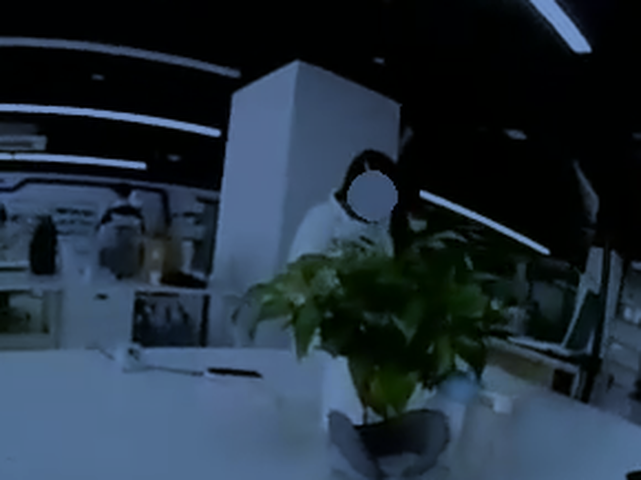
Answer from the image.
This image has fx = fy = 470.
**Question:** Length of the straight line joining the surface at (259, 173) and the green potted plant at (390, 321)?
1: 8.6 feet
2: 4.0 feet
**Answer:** 1

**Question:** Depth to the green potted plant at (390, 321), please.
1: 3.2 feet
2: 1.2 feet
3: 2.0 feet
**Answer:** 3

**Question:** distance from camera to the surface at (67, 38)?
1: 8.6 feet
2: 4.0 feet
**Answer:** 1

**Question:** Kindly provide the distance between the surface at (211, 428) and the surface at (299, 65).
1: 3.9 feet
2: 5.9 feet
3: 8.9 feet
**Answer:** 3

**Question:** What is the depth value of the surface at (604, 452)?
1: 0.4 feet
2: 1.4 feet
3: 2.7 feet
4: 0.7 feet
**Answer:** 3

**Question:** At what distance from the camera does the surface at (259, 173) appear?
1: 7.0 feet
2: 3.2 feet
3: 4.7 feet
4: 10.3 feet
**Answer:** 4

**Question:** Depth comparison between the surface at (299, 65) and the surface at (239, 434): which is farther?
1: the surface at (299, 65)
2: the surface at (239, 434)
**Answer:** 1

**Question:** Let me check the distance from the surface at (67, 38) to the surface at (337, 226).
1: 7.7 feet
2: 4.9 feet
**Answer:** 1

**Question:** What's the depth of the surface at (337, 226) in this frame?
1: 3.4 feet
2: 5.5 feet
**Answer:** 2

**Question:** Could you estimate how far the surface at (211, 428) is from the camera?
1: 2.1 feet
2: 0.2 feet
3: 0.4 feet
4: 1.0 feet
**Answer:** 1

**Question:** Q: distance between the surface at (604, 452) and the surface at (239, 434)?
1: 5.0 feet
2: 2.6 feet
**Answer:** 2

